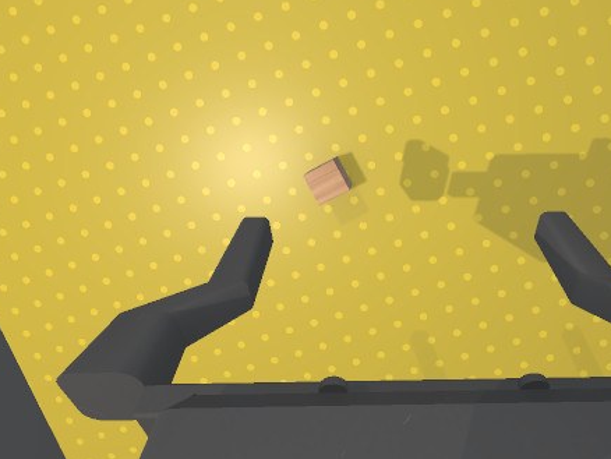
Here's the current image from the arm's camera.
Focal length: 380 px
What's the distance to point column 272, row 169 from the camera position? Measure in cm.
Approximately 23.3 cm.
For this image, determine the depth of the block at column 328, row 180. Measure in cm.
Approximately 20.8 cm.
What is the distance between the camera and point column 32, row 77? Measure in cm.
Approximately 24.6 cm.
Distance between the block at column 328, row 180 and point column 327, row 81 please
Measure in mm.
Approximately 58 mm.
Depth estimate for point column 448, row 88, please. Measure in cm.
Approximately 19.7 cm.
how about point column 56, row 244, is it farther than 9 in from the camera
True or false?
True.
